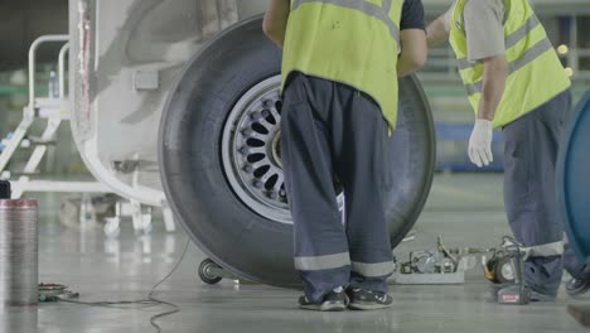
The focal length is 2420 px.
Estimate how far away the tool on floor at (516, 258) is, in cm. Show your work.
Opposite edges: (513, 239), (513, 304)
True span ≈ 20.9 cm
Span in the image = 304 − 239 = 65 px
Depth = focal length × true span / span in the image = 2420 × 20.9 / 65 = 778.1 cm
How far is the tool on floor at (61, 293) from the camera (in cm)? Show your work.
Opposite edges: (38, 293), (79, 293)
True span ≈ 13.8 cm
Span in the image = 79 − 38 = 41 px
Depth = focal length × true span / span in the image = 2420 × 13.8 / 41 = 814.5 cm
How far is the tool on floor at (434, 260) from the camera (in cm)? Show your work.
Opposite edges: (389, 279), (489, 251)
True span ≈ 39.5 cm
Span in the image = √((489 − 389)² + (279 − 251)²) = 104 px
Depth = focal length × true span / span in the image = 2420 × 39.5 / 104 = 919.1 cm
